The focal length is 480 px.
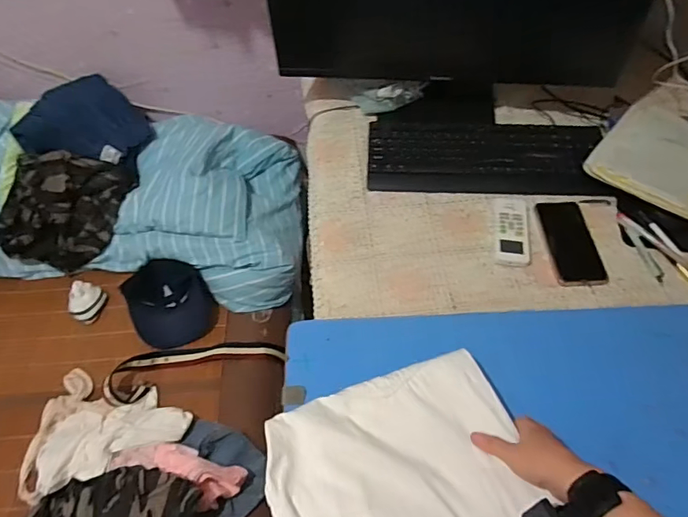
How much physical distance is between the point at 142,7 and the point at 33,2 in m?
0.24

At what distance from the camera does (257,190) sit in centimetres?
124.5

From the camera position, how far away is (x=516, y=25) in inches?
36.49

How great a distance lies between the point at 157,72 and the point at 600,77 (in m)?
1.06

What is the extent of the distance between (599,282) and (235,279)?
0.73 meters

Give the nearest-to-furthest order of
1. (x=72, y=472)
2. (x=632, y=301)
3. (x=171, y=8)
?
(x=632, y=301)
(x=72, y=472)
(x=171, y=8)

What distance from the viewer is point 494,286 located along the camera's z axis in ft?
2.49

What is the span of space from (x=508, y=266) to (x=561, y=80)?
1.393ft

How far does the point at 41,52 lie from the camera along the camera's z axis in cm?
121.9

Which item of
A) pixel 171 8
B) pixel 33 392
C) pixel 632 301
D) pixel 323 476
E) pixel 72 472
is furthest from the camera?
pixel 171 8

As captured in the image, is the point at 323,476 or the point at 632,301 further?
the point at 632,301

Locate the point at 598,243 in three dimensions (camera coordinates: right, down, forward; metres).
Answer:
(0.419, -0.024, 0.795)

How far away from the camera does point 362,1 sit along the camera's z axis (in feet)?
3.07

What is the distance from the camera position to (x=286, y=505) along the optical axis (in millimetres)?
505

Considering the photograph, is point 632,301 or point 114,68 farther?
point 114,68

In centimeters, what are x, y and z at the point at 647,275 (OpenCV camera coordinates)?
(48.1, 2.7, 76.6)

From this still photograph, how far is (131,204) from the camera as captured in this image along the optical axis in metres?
1.14

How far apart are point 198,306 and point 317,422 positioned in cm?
63.0

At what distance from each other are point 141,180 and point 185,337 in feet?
1.31

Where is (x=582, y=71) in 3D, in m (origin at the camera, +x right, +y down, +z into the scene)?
(0.448, -0.352, 0.910)

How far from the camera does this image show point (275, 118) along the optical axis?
4.648 ft

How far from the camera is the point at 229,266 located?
109.6 cm
